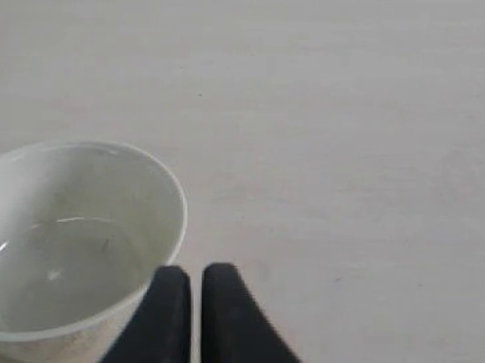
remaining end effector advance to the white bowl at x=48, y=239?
8.6 in
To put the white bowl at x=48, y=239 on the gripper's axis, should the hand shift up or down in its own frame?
down
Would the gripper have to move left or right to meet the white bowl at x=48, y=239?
left
